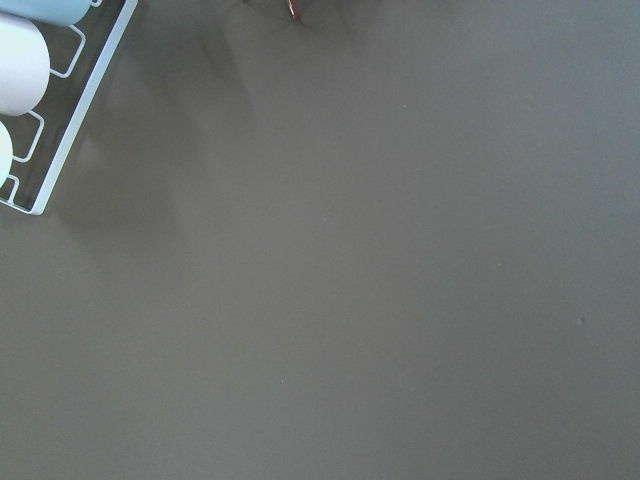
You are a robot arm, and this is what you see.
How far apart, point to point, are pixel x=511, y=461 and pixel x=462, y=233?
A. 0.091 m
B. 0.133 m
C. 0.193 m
C. 0.193 m
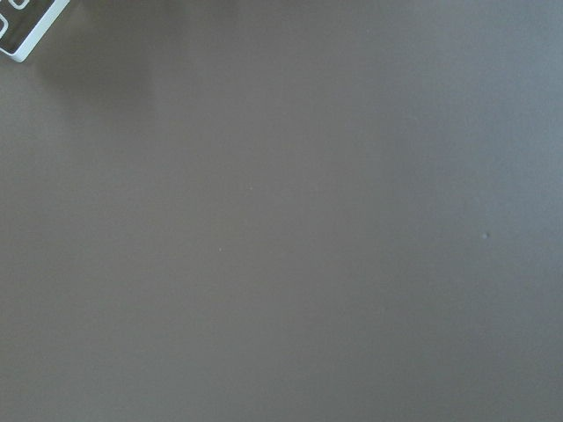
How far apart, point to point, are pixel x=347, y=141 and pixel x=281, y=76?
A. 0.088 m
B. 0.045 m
A. 0.088 m
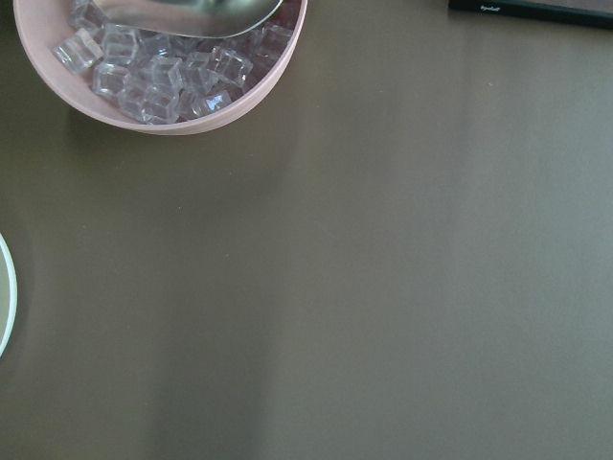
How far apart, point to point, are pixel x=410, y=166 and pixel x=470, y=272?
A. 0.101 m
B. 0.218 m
A. 0.101 m
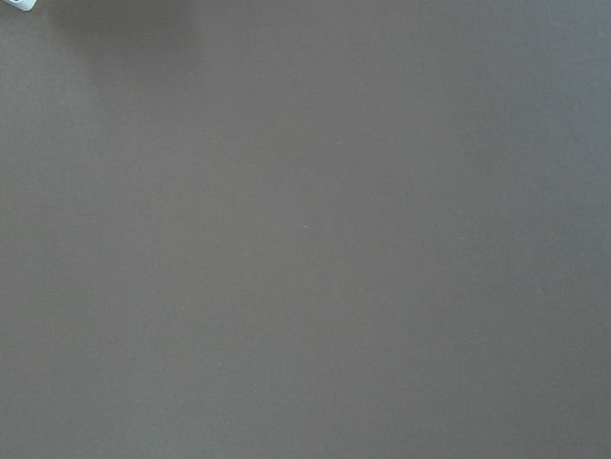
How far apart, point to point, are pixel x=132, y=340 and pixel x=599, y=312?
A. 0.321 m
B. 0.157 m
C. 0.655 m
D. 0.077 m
A. 0.321 m
